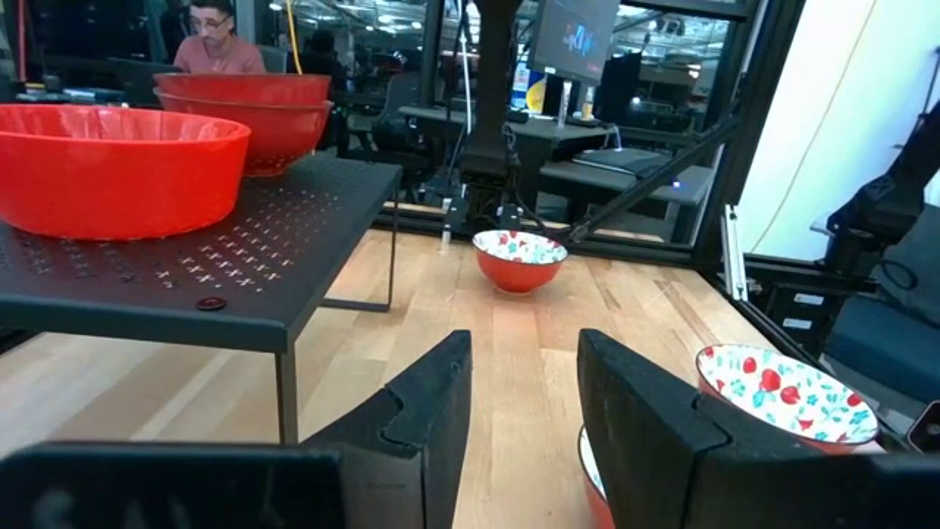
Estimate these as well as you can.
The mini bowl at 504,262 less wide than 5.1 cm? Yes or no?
No.
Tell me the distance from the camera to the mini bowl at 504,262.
55.3 cm.
